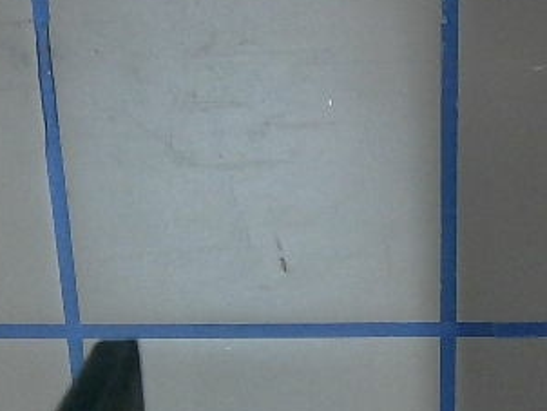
### From the camera, how far is pixel column 172, row 339?
A: 17.4 cm
B: 31.1 cm
C: 55.6 cm
C

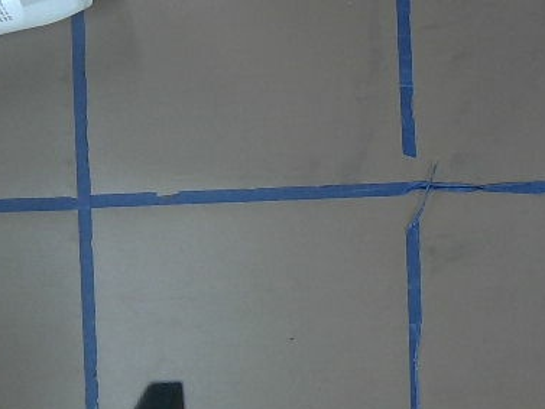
### From the camera, how far is pixel column 93, row 268?
A: 52.9 cm
B: 81.9 cm
A

